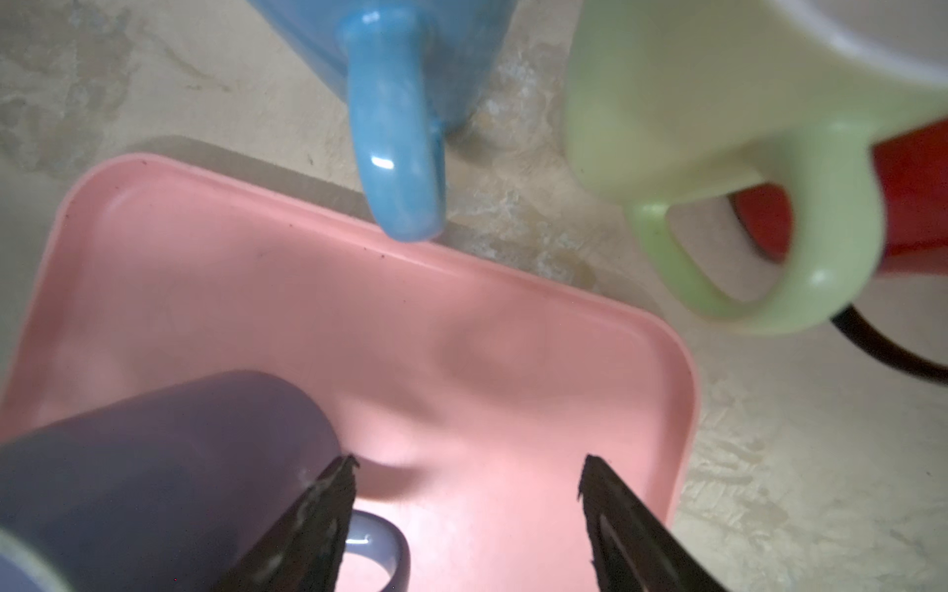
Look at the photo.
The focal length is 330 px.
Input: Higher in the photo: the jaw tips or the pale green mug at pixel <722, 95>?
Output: the pale green mug at pixel <722, 95>
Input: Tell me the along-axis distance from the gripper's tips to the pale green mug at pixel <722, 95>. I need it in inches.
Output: 0.4 inches
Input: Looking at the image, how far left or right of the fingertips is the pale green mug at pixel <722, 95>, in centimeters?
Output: right 5.0 centimeters
